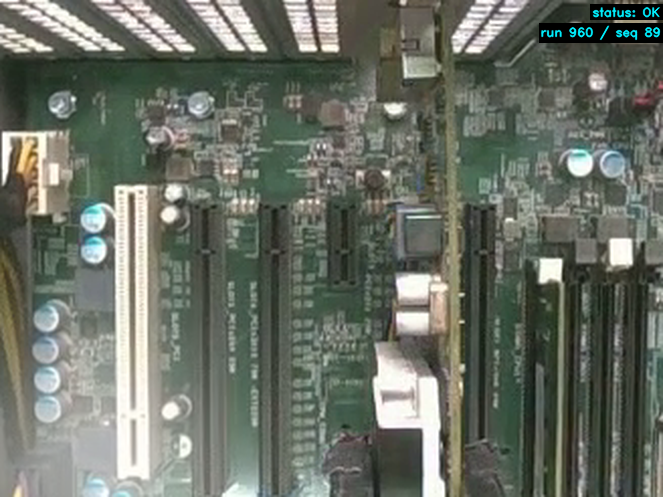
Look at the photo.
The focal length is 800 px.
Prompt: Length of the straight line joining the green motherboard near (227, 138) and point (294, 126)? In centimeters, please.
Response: 2.0 cm

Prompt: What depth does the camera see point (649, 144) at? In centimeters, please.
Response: 23.8 cm

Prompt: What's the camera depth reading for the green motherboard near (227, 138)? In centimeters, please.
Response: 24.1 cm

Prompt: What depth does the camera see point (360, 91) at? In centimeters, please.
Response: 24.0 cm

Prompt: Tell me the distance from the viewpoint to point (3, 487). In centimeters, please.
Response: 24.2 cm

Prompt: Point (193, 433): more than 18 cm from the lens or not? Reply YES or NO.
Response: YES

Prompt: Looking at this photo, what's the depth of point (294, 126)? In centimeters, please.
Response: 24.1 cm

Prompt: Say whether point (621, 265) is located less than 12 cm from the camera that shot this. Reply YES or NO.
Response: NO

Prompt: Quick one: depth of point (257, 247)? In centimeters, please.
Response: 24.1 cm

